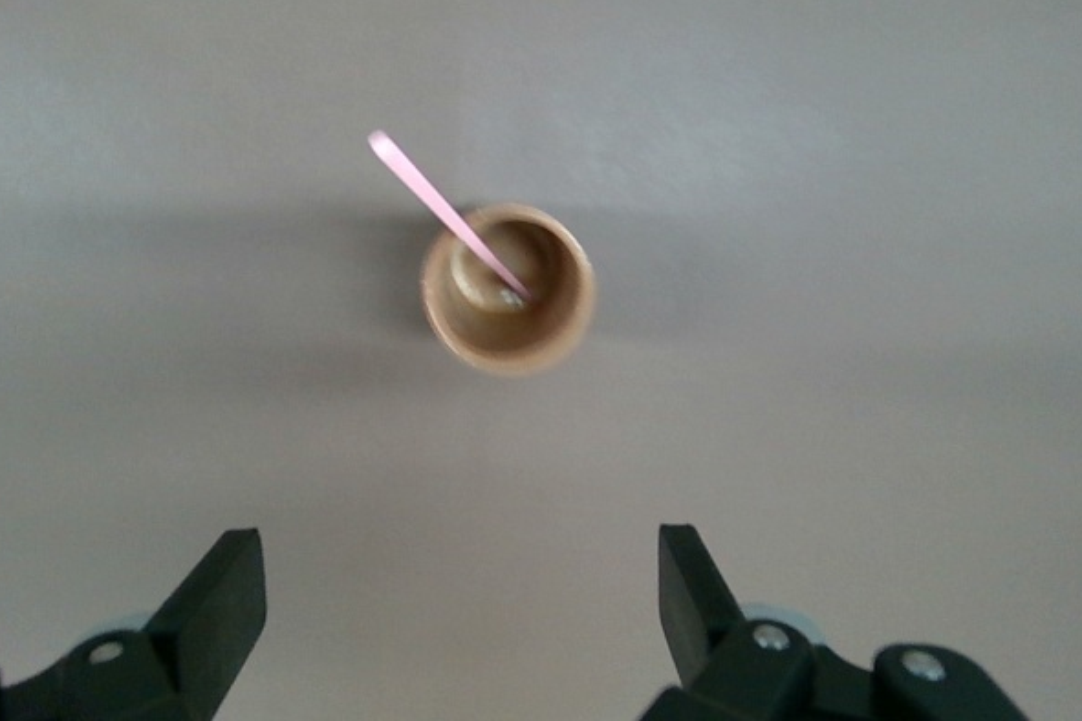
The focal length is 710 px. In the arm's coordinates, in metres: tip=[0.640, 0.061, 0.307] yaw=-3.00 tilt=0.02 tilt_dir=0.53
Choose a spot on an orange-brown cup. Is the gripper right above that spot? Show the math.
Orange-brown cup: at (506, 335)
Going straight down, the gripper lands at: (494, 336)
Gap right in the image: about 0.007 m
Gap up in the image: about -0.002 m
Image right, in the arm's axes = (cos(yaw), sin(yaw)) = (cos(-3.00), sin(-3.00)) = (-0.990, -0.141)
Image up, in the arm's axes = (-sin(yaw), cos(yaw)) = (0.141, -0.990)
Move = gap right * image right + gap up * image up = 0.007 * (-0.990, -0.141) + (-0.002) * (0.141, -0.990) = (-0.007, 0.001) m
New position = tip + move = (0.640, 0.061) + (-0.007, 0.001) = (0.633, 0.062) m
Length of the move = sqrt((-0.007)^2 + 0.001^2) = 0.007 m
Lined up (within 0.02 m)? 0.007 < 0.02, so yes
